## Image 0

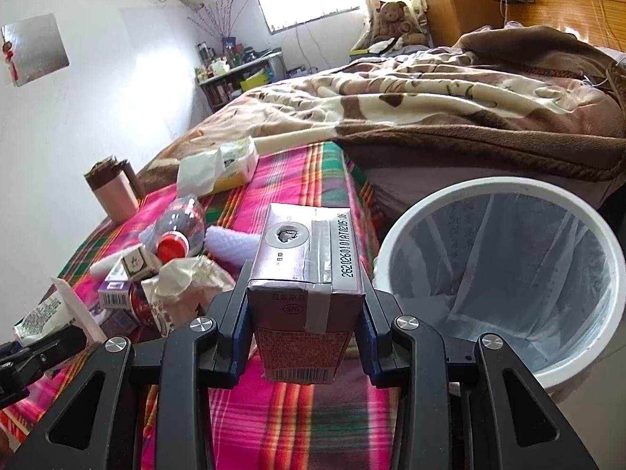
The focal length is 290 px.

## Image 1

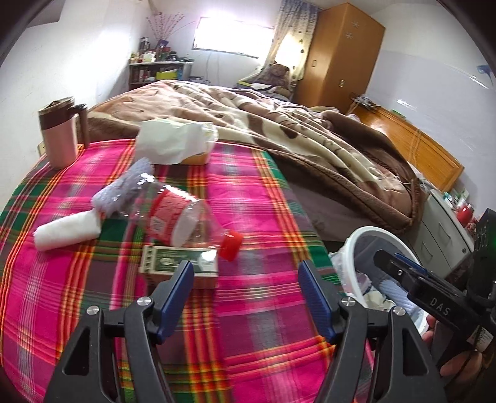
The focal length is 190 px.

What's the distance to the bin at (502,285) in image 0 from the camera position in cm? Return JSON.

{"value_cm": 29}

